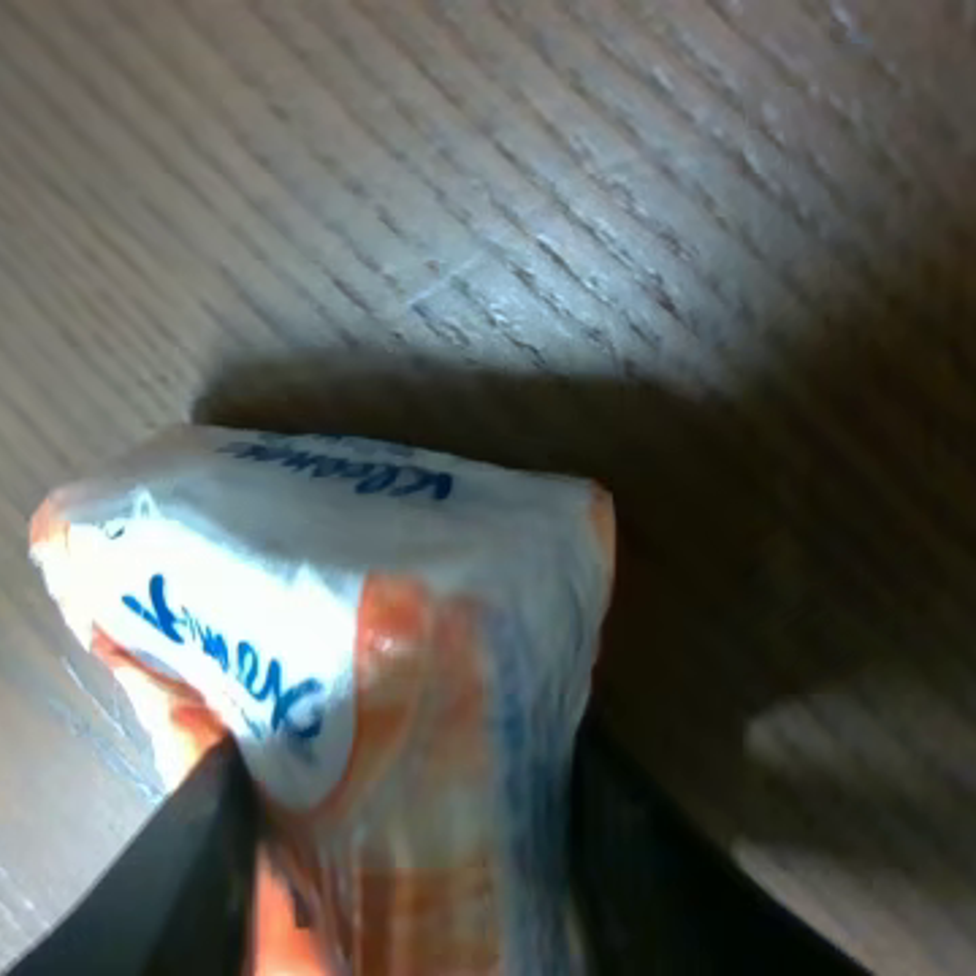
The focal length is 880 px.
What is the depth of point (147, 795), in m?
0.14
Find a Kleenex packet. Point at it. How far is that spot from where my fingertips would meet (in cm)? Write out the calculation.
Where the fingertips would meet: at (386, 807), depth ≈ 9.5 cm
Kleenex packet: at (315, 624), depth ≈ 7.0 cm
Ahead = object depth − fingertip depth = 7.0 − 9.5 = -2.5 cm
Right of the fingertips ≈ -0.5 cm
Down from the fingertips ≈ -2.4 cm
Straight-line distance = √(ahead² + right² + down²) = √((-2.5)² + (-0.5)² + (-2.4)²) = 3.5 cm
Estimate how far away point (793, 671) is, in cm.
8.0
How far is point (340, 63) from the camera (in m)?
0.08
